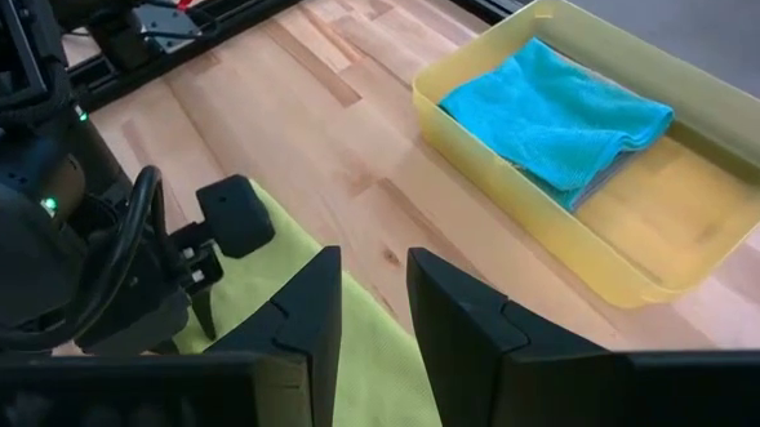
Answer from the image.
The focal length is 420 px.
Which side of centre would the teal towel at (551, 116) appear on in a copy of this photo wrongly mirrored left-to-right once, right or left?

left

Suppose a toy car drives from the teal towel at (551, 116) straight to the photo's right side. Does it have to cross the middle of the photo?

no

